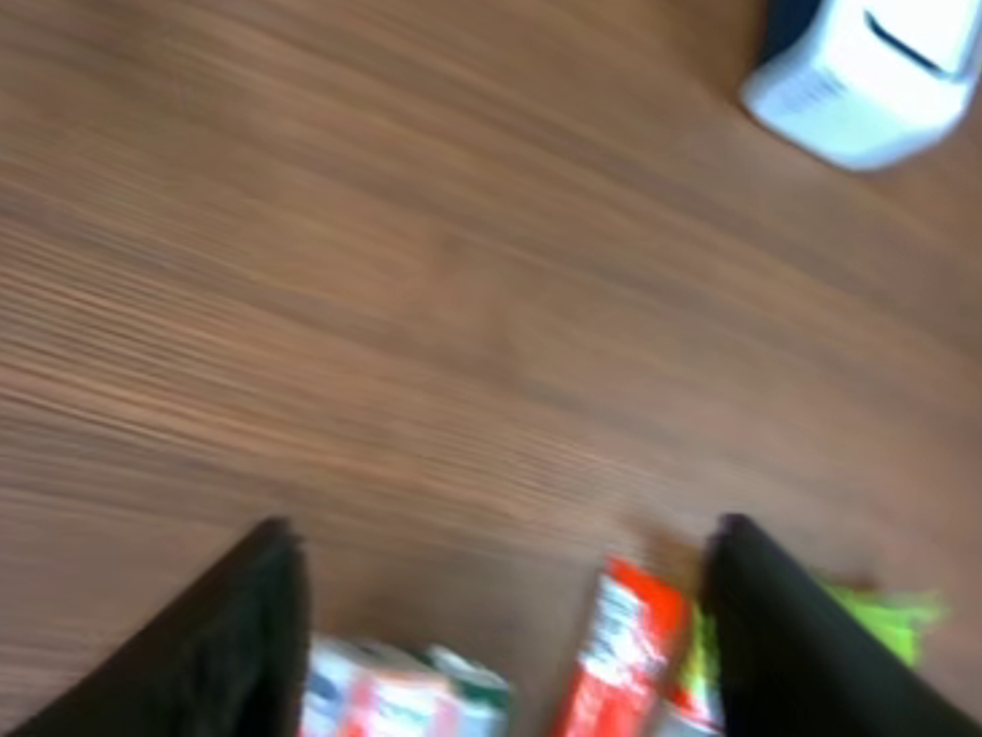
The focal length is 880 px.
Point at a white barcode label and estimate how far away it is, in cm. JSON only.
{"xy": [612, 646], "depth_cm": 32.6}
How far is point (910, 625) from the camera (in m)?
0.414
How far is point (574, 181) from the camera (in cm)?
36.0
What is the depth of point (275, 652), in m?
0.083
